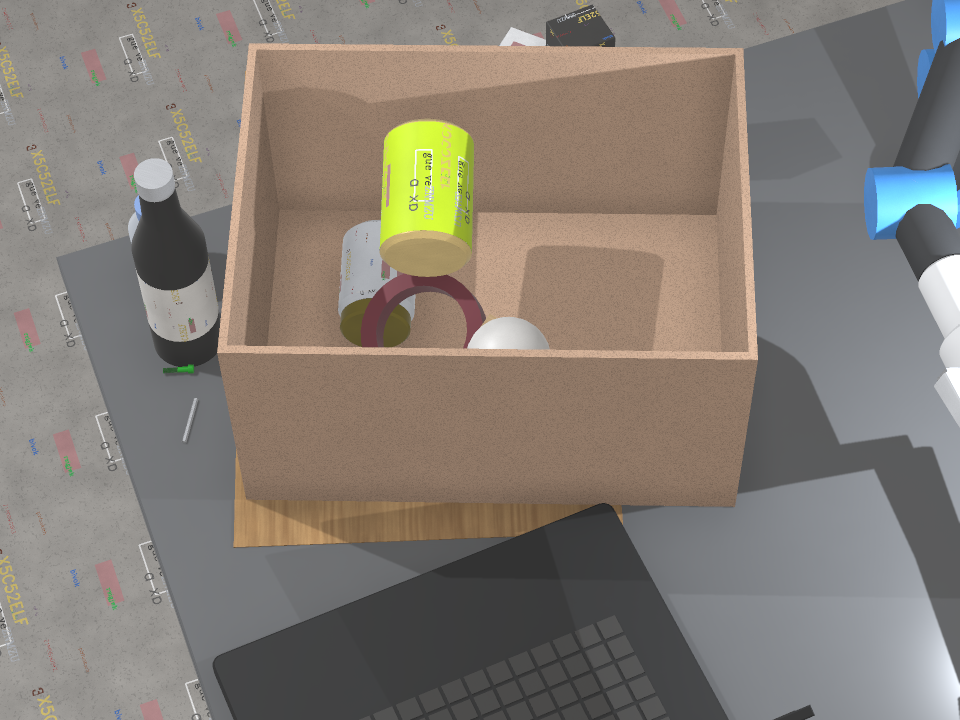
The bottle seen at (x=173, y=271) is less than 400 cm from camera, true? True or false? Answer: True
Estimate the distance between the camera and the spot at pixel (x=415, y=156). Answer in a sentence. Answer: The depth of the spot at pixel (x=415, y=156) is 188 cm.
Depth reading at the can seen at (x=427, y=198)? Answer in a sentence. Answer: Along the camera's viewing axis, the can seen at (x=427, y=198) is 186 cm out.
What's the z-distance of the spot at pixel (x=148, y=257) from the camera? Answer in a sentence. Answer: The picture puts the spot at pixel (x=148, y=257) at a depth of 188 cm.
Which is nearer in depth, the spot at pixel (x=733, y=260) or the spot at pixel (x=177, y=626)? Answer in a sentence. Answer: The nearer to the camera, of the spot at pixel (x=733, y=260) and the spot at pixel (x=177, y=626), is the spot at pixel (x=733, y=260).
